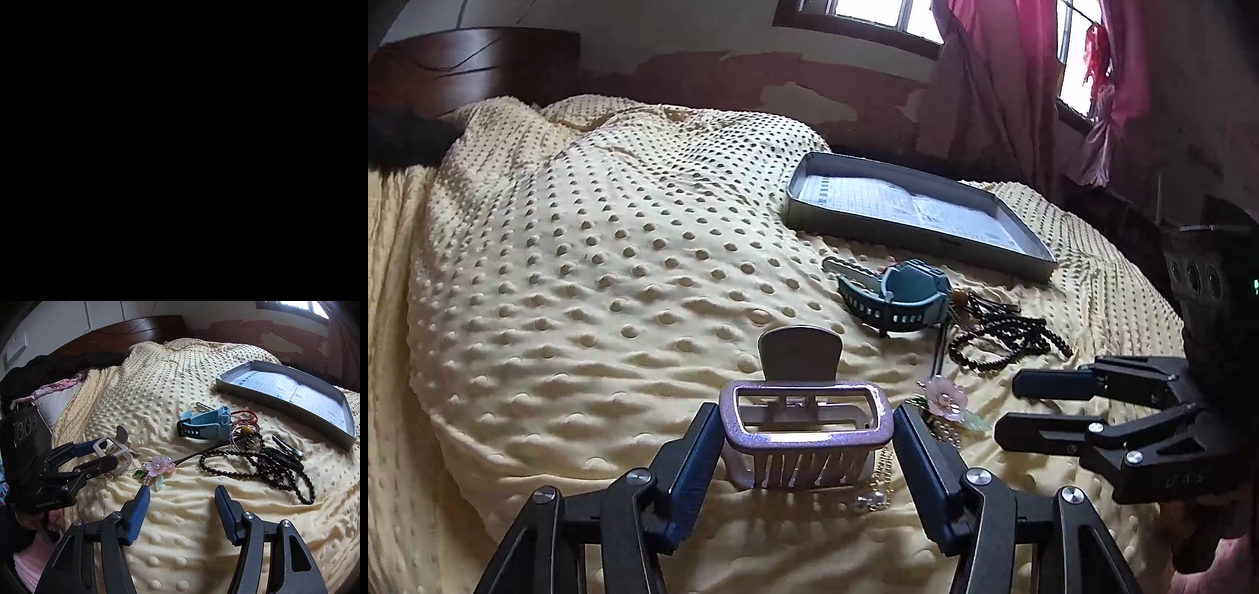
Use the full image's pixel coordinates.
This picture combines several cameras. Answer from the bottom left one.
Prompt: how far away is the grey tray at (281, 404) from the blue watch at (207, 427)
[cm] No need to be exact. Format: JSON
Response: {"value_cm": 16}

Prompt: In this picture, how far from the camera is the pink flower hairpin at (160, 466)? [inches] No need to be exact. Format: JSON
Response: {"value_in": 6}

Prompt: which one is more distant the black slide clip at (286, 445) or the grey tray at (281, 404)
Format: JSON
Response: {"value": "grey tray"}

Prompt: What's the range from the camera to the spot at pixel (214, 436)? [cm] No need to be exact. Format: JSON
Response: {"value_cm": 17}

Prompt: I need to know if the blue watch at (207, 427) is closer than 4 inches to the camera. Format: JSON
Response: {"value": false}

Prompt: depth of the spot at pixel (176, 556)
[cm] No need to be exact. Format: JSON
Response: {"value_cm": 8}

